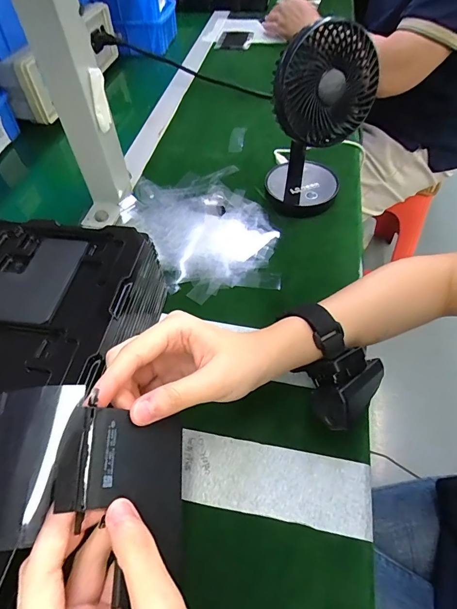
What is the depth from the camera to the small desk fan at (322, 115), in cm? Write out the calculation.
Edge pixels: (336, 17), (303, 217)
True size across the view ~ 22.5 cm
Size in the image = sqrt((336 - 303)**2 + (217 - 17)**2) = 203 px
Focal length ~ 360 px
Distance = focal length * true size / size in the image = 360 * 22.5 / 203 = 39.9 cm
